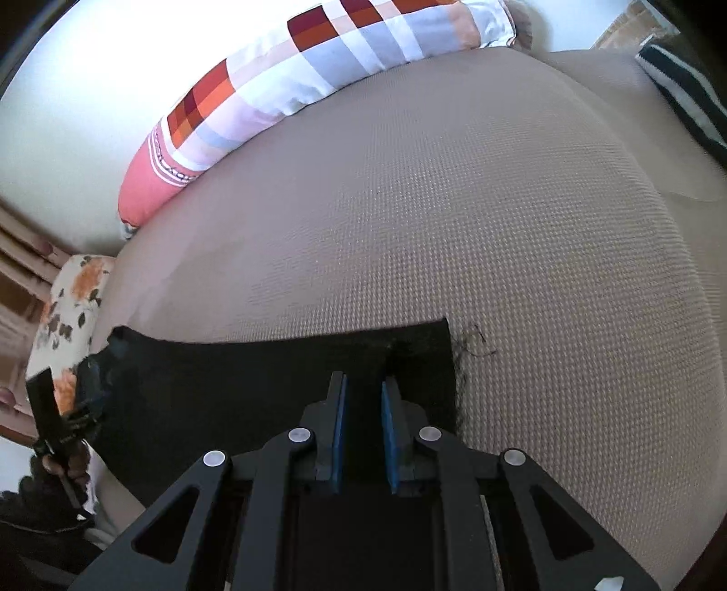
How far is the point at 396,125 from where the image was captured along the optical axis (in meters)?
0.216

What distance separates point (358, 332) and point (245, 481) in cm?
9.9

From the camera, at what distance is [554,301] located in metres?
0.110

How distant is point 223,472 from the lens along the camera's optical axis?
63mm

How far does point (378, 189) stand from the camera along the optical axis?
0.191 metres

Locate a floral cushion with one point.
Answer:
(68,318)

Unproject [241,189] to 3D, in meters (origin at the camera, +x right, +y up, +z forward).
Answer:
(-0.149, 0.147, 0.304)

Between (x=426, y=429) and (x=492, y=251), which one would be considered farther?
(x=492, y=251)

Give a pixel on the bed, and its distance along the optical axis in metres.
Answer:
[500,227], 0.136 metres

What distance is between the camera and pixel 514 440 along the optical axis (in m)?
0.097

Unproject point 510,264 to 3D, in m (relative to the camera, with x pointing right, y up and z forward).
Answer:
(0.075, 0.022, 0.127)

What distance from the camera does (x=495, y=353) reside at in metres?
0.115

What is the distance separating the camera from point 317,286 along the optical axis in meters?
0.181

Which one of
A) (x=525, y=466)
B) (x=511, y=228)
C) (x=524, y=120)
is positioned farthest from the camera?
(x=524, y=120)

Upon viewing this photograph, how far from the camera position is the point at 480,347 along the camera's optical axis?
12.0 cm

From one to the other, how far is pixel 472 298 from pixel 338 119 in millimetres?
264

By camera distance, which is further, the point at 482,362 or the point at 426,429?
the point at 482,362

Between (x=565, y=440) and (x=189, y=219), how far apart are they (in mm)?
498
